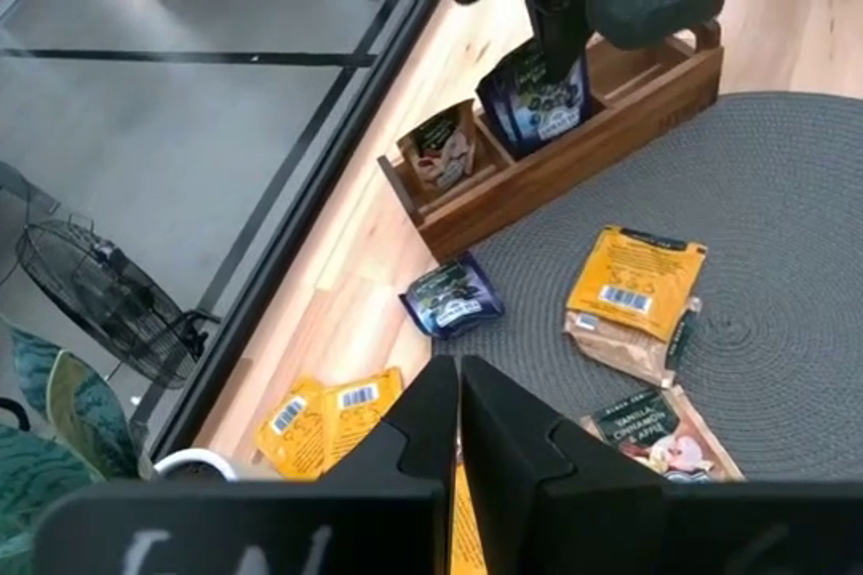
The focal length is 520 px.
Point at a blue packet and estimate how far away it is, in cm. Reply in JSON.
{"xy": [451, 296], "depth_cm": 36.9}
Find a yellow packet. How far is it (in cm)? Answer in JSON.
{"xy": [635, 296], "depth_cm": 32.7}
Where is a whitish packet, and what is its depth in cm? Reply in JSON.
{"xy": [646, 432], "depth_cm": 29.5}
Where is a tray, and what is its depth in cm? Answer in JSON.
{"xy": [566, 152], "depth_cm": 36.3}
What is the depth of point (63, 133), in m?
2.632
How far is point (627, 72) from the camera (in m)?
0.403
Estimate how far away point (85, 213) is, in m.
2.218
